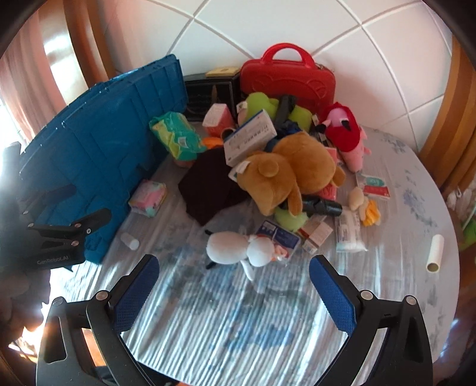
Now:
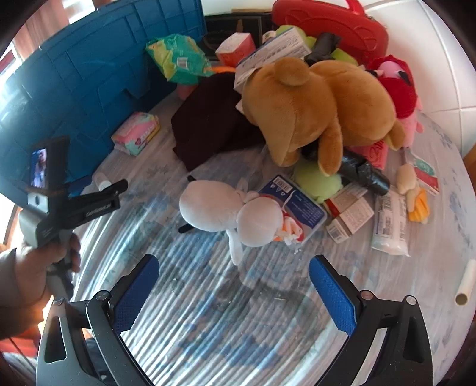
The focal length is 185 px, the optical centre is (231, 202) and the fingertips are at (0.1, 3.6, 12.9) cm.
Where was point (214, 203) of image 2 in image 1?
[230, 245]
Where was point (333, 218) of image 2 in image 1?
[305, 239]
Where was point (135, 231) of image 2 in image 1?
[173, 274]
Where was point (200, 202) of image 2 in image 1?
[221, 247]
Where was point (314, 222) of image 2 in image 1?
[293, 245]
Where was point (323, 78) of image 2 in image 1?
[286, 158]
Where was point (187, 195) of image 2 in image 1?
[211, 244]
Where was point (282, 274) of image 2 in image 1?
[280, 280]
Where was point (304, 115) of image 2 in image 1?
[278, 191]
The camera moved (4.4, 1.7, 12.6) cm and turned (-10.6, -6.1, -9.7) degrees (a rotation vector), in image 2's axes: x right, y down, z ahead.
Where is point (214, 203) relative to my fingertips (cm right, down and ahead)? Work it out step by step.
Same point in image 1: (230, 245)
Lens distortion: small
Corrected for the turn = (230, 245) rotated by (10.6, 6.1, 9.7) degrees = (245, 211)
Disparity in x = 245 - 214 = 31 px
Pixels from centre = 245 - 231 = 14 px
Depth = (focal length · move right - pixels from centre · move ahead) / disparity = (185 · 4.4 - 14 · 12.6) / 31 = (814 - 176.4) / 31 = 637.6 / 31 = 20.6 cm
Right of the camera = (x - centre x) · depth / focal length = (214 - 231) · 20.6 / 185 = -1.9 cm
Down from the camera = (y - centre y) · depth / focal length = (203 - 202) · 20.6 / 185 = 0.1 cm
From the fingertips = (right, down, depth) - fingertips = (-1.9, 0.1, 20.6) - (0.1, 3.6, 12.9) = (-2.0, -3.5, 7.7) cm
If I closed now, would that point be between the fingertips? no
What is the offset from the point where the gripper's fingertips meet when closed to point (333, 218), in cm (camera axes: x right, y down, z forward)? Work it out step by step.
Same point in image 1: (305, 239)
Lens distortion: too large to triangulate
Depth ≈ 21.5 cm
Right of the camera ≈ 13.3 cm
Down from the camera ≈ 2.0 cm
From the fingertips = (right, down, depth) - fingertips = (13.3, 2.0, 21.5) - (0.1, 3.6, 12.9) = (13.2, -1.6, 8.6) cm
If I closed now, would that point be between the fingertips? no
